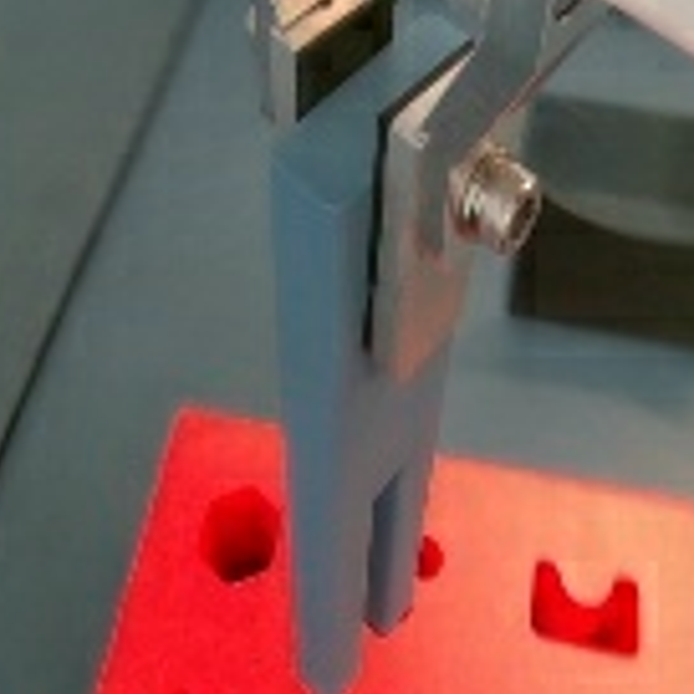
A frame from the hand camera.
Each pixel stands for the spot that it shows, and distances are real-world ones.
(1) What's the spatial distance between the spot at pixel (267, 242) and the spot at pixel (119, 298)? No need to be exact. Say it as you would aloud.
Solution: Four inches.
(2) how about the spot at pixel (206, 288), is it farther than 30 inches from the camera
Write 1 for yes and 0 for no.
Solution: 0
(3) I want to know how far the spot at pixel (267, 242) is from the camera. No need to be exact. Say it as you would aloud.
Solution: Nineteen inches.
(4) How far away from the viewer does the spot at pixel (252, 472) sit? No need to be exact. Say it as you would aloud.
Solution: Fourteen inches.
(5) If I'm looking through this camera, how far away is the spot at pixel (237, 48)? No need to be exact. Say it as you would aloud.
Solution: Twenty-three inches.
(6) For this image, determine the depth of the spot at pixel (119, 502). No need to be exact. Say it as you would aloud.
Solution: Sixteen inches.
